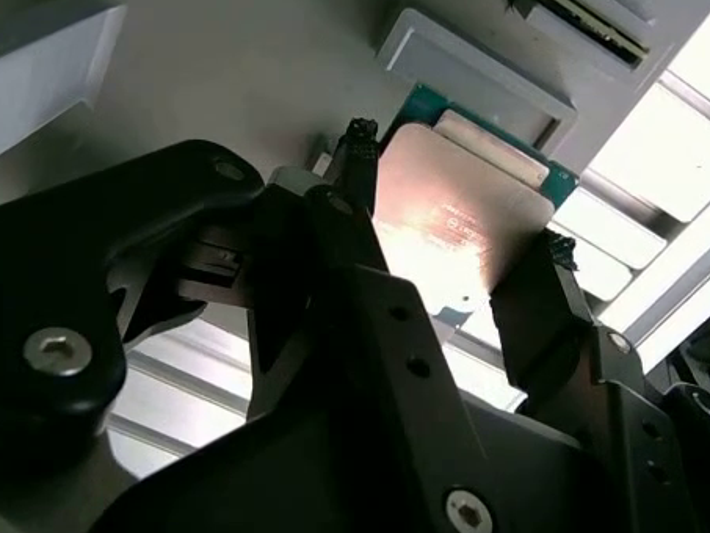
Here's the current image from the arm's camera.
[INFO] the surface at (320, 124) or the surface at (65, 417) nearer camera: surface at (65, 417)
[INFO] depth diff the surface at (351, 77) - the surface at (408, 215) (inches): 1.5
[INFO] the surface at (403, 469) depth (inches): 2.5
